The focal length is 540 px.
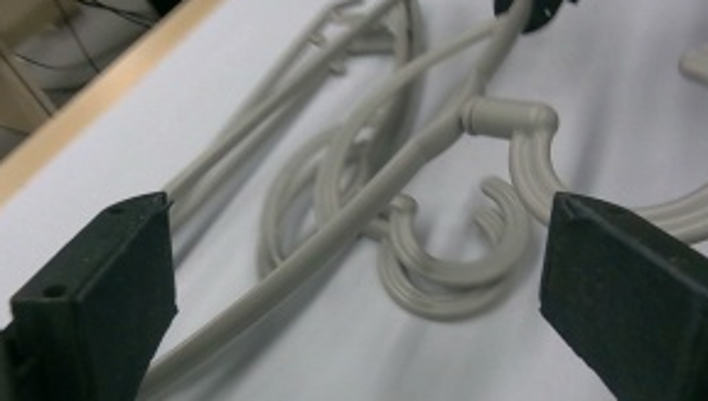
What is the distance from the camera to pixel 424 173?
1.005 ft

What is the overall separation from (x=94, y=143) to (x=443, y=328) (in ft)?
1.031

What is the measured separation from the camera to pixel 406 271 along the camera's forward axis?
0.264 m

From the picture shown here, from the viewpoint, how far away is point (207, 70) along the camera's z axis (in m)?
0.441

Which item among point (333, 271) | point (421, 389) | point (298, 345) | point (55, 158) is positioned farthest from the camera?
point (55, 158)

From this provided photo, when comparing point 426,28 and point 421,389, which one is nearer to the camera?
point 421,389

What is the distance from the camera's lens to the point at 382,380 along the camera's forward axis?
232 millimetres

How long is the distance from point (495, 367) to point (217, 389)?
125mm

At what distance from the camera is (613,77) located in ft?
1.054

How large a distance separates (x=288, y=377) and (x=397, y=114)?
162 millimetres

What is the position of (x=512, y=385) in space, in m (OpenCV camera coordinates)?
(0.063, 0.074, 0.219)

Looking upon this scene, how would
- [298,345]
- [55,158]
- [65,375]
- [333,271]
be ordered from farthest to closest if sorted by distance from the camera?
1. [55,158]
2. [333,271]
3. [298,345]
4. [65,375]

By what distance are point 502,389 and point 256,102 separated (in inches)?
9.52

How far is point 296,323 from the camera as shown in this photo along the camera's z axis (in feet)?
0.854

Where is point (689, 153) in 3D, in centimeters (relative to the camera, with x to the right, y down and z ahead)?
(16.5, -2.3, 27.4)

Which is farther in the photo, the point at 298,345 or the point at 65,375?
the point at 298,345

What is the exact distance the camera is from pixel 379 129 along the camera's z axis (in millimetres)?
313

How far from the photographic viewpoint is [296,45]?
0.385 m

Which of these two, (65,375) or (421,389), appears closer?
(65,375)

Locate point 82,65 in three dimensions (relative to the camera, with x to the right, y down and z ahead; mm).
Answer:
(-993, -494, 1864)

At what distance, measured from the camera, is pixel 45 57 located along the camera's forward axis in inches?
77.39

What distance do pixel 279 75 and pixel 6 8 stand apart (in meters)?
1.382

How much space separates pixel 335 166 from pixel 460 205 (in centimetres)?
6.9
